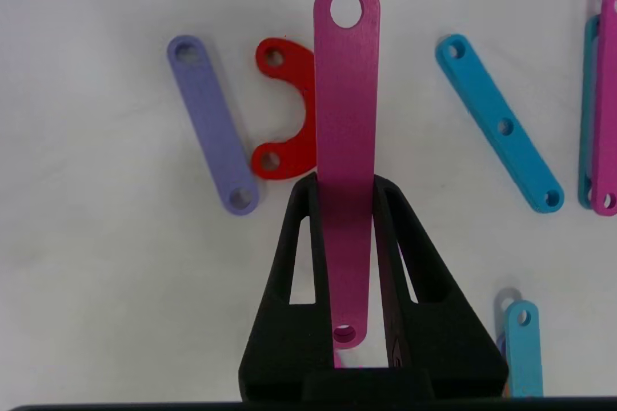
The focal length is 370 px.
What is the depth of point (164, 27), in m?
0.18
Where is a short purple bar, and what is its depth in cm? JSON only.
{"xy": [212, 123], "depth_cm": 17.6}
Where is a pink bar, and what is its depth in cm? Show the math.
Location: (345, 113)
Edge pixels: (316, 180), (373, 180)
Span in the image = 373 − 316 = 57 px
Actual span ≈ 1.9 cm
Depth = focal length × actual span / span in the image = 370 × 1.9 / 57 = 12.3 cm
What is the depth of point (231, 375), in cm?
18.6
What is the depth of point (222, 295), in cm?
18.4
